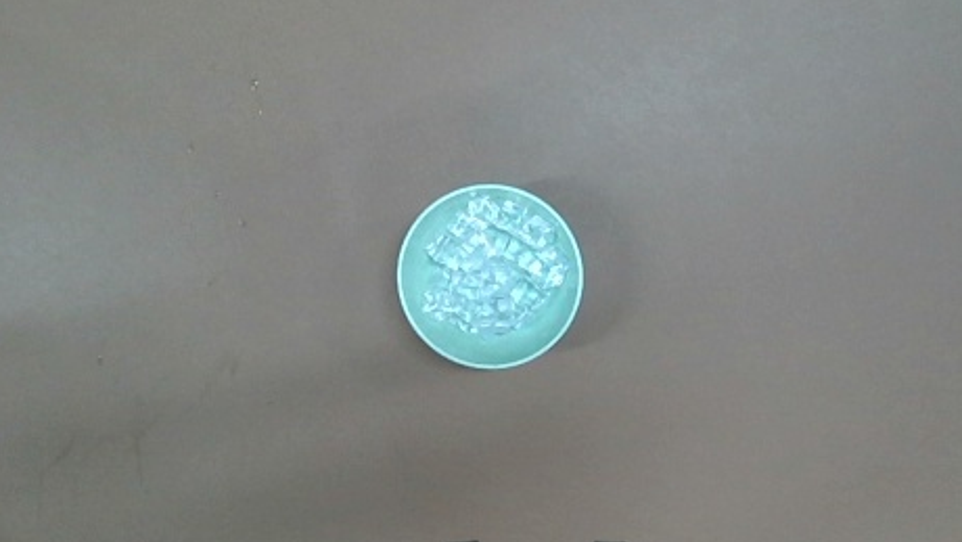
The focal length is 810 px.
What distance is the pale green bowl from the camera at? I need it in centimetres.
Answer:
61.0 cm.
Can you tell whether the pale green bowl is broader than 6.1 cm?
Answer:
Yes.
